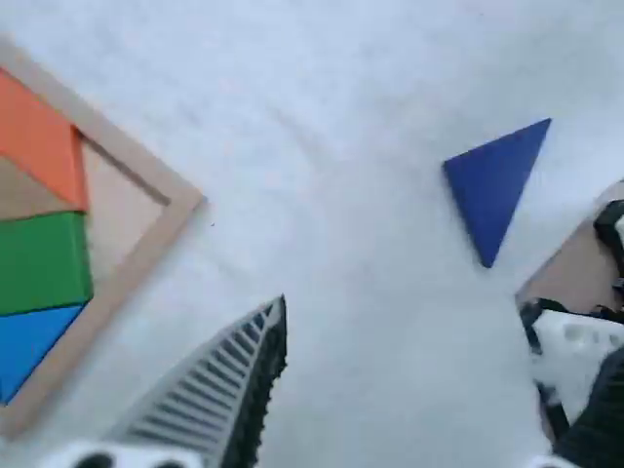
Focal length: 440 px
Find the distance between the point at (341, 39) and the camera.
Around 7.4 inches.
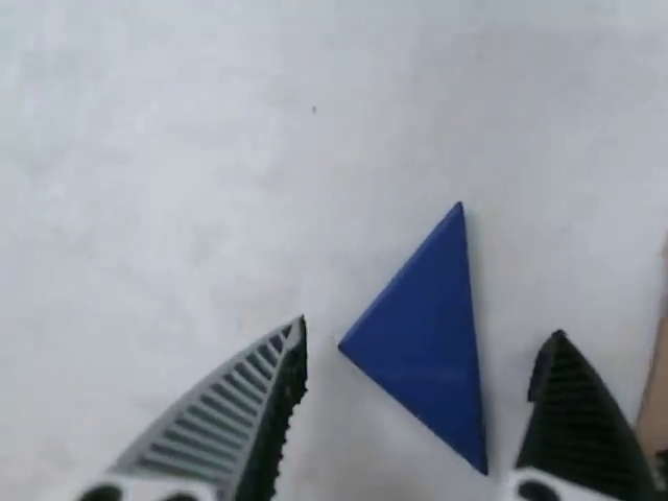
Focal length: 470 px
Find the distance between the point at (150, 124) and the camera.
Around 5.3 inches.
